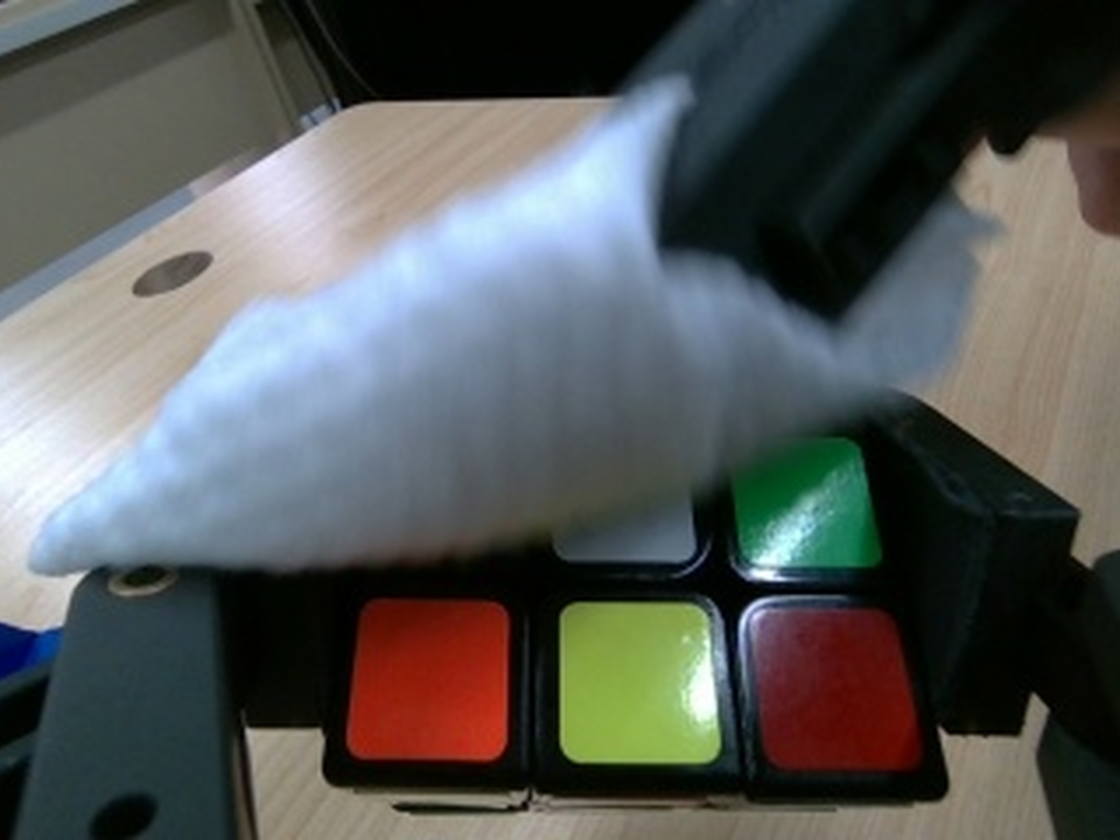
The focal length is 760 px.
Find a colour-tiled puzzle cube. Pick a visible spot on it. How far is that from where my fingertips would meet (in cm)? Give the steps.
Where the fingertips would meet: at (588, 470), depth ≈ 11.4 cm
Colour-tiled puzzle cube: at (607, 673), depth ≈ 7.6 cm
Ahead = object depth - fingertip depth = 7.6 - 11.4 = -3.8 cm
Right of the fingertips ≈ -0.1 cm
Down from the fingertips ≈ 1.8 cm
Distance = sqrt(ahead^2 + right^2 + down^2) = sqrt((-3.8)^2 + (-0.1)^2 + 1.8^2) = 4.2 cm
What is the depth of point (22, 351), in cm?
41.1
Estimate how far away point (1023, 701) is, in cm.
7.4
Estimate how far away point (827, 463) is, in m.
0.086
